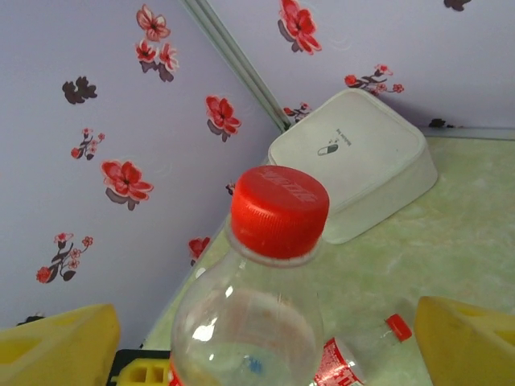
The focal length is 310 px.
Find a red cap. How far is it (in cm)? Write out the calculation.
Position in the image: (279, 208)
Endpoints: (232, 200), (324, 223)
Size in the image = √((324 − 232)² + (223 − 200)²) = 95 px
Real size ≈ 2.8 cm
Depth = focal length × real size / size in the image = 310 × 2.8 / 95 = 9.1 cm
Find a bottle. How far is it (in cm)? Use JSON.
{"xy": [351, 355], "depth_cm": 38.6}
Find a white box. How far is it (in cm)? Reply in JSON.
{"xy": [371, 160], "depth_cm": 48.4}
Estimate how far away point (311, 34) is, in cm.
57.6
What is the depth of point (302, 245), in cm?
9.1
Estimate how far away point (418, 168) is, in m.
0.460
